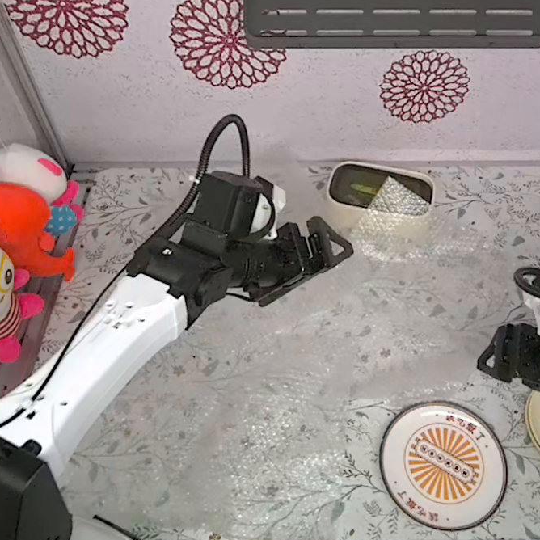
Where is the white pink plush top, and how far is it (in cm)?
(18, 163), 95.9 cm
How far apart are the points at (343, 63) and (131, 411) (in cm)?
69.7
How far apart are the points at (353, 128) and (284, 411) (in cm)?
58.5
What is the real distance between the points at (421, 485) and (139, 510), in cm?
38.7
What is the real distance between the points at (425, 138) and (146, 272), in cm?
82.0
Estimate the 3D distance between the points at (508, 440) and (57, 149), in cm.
100.0
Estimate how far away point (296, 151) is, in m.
1.264
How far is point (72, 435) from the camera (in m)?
0.460
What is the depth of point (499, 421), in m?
0.906
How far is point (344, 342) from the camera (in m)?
0.971
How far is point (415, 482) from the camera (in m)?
0.842
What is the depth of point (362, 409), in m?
0.915
